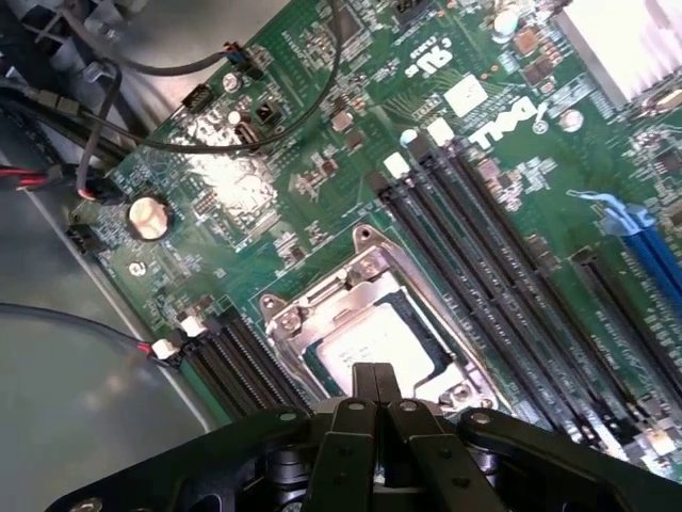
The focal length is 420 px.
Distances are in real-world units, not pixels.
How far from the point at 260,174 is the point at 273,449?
0.125 m

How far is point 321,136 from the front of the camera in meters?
0.180

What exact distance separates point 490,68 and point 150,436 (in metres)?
0.209

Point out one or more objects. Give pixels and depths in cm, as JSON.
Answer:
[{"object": "cpu", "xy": [376, 344], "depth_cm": 18.5}, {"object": "green motherboard", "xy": [309, 139], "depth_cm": 18.2}, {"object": "socket", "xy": [368, 319], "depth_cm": 18.4}]

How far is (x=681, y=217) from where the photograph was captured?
0.161 m

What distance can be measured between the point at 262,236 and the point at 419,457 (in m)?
0.131

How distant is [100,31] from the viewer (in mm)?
201

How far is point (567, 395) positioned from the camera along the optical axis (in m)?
0.178

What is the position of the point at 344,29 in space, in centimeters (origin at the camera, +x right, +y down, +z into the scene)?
(0.2, -9.5, 17.1)

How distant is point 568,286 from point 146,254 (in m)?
0.194

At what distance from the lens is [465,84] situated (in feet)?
0.546

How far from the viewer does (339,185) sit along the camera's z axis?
183 millimetres

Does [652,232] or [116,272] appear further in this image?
[116,272]

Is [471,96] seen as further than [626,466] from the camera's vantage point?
Yes

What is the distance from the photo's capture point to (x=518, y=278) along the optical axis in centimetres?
17.3

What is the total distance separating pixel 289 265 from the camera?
0.194 meters

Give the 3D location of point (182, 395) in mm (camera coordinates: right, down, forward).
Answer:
(-79, 67, 210)
